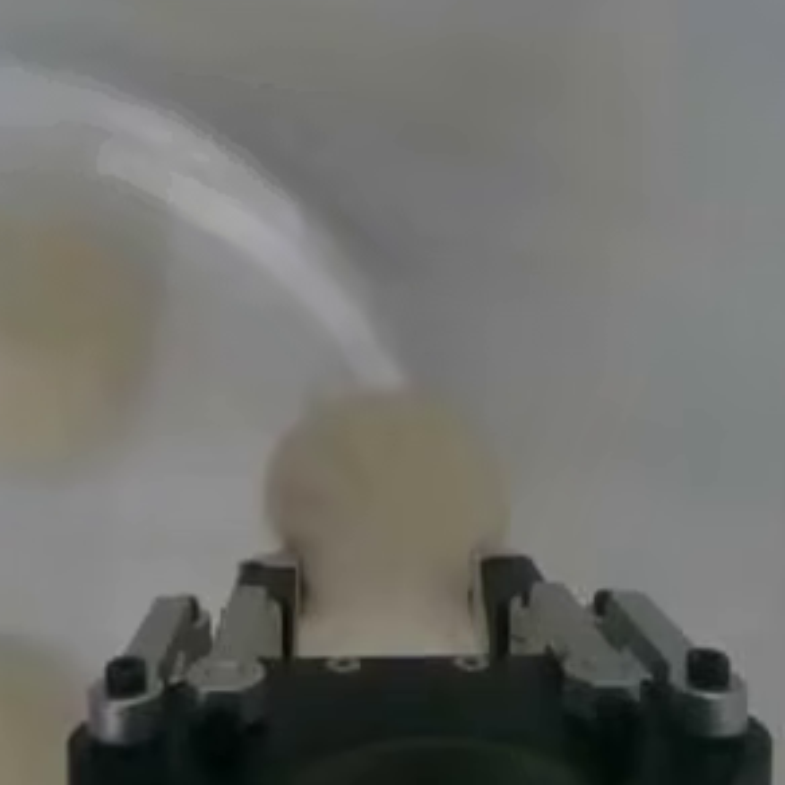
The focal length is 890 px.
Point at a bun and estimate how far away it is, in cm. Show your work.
Position in the image: (385, 496)
Edge pixels: (270, 524), (506, 524)
Size in the image = 506 - 270 = 236 px
True size ~ 6.2 cm
Distance from the camera = focal length * true size / size in the image = 890 * 6.2 / 236 = 23.4 cm
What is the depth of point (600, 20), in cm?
37.6
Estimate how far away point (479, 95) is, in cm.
36.0
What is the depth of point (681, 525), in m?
0.39
